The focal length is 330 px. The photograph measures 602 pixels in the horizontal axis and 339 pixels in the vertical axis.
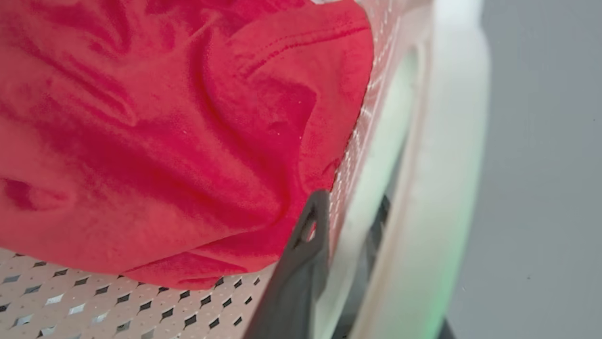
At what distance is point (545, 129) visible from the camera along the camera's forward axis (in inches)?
12.23

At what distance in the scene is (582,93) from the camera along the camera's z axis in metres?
0.33

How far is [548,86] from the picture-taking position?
1.091 ft

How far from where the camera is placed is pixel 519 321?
26.5 cm

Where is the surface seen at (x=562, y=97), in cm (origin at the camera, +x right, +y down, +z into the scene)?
(28.2, -7.9, 33.1)

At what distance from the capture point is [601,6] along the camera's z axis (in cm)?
32.3

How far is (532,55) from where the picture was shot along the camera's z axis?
336 millimetres

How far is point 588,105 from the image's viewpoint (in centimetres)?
32.9

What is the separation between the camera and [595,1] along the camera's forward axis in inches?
12.77

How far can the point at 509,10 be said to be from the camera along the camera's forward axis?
33.9cm
